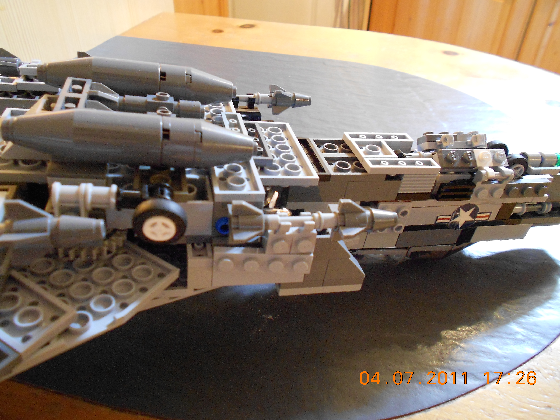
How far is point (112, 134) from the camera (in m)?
0.125
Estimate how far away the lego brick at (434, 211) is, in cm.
19.4
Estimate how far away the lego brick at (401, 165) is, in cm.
17.5
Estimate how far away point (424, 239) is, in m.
0.195
